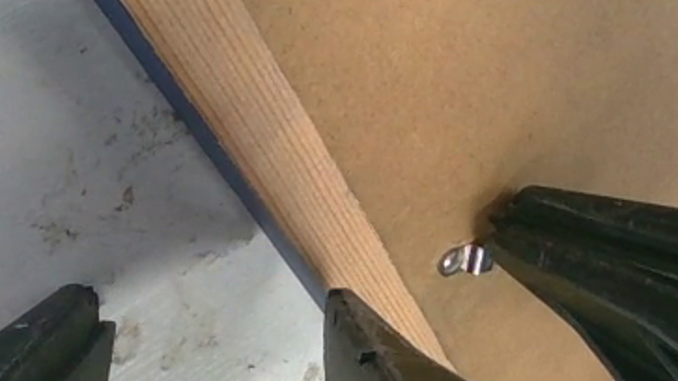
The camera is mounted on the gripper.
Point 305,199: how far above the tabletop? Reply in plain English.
It's 17 millimetres up.
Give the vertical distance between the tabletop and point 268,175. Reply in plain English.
It's 17 millimetres up.
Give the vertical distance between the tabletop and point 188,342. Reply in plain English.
It's 0 millimetres up.
